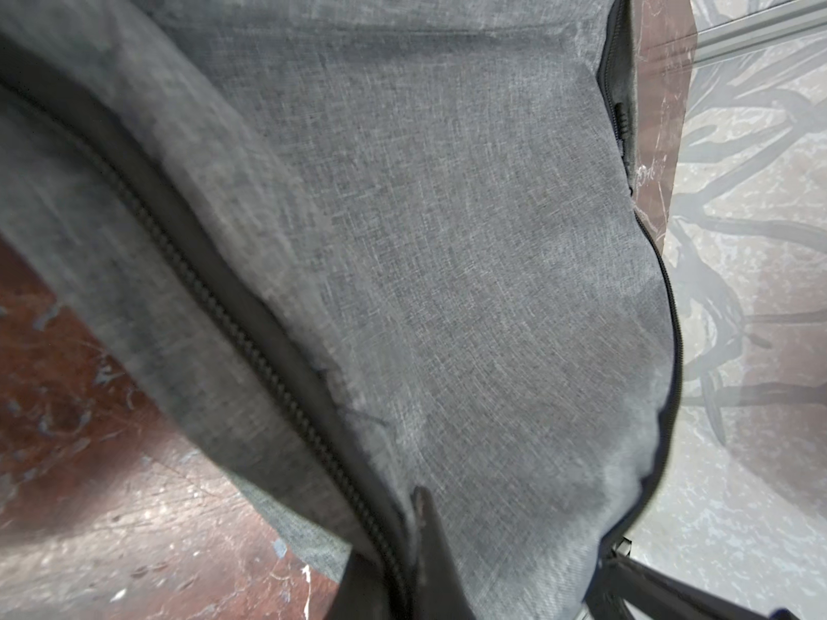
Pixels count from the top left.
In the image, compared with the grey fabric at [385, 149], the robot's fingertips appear lower.
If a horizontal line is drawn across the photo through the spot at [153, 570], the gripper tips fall above it.
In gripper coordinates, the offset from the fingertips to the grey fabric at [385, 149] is 0.5 cm to the left, 8.1 cm up and 5.4 cm forward.
